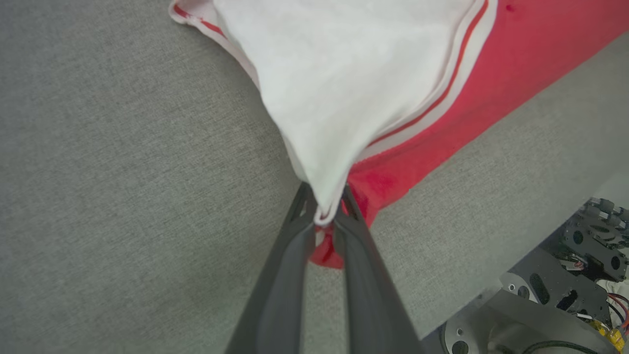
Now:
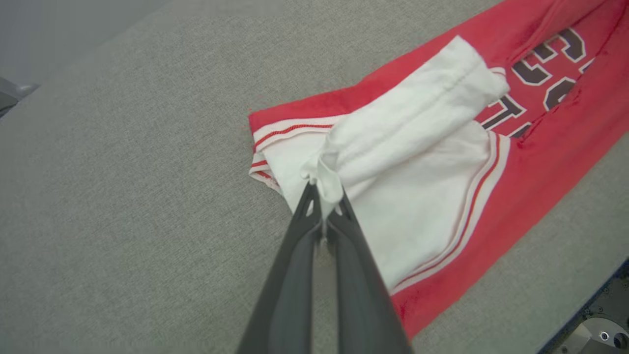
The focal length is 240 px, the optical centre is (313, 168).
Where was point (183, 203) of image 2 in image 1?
[110, 87]
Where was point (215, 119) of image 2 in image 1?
out of view
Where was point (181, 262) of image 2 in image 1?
[103, 166]
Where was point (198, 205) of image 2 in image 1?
[132, 94]
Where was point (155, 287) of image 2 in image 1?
[63, 196]
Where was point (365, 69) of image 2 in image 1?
out of view
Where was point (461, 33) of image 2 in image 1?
out of view
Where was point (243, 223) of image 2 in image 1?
[197, 126]
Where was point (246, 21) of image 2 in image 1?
out of view
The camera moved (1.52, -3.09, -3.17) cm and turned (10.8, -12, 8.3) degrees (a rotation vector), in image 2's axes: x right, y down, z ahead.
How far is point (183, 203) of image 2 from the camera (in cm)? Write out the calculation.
Match in image 1: (110, 87)
Lens distortion: too large to triangulate
Estimated depth ≈ 18.9 cm
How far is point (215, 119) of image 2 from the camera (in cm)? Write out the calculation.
Match in image 1: out of view, so can't triangulate
Estimated depth ≈ 20.8 cm
